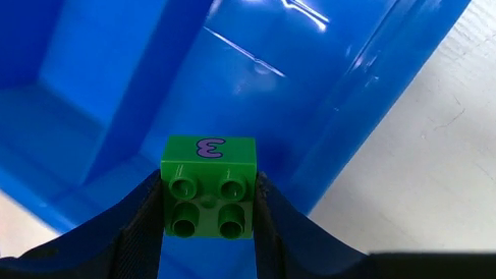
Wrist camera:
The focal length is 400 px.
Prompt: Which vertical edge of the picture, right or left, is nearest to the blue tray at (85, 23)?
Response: left

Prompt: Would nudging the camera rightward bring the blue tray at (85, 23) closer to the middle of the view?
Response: no

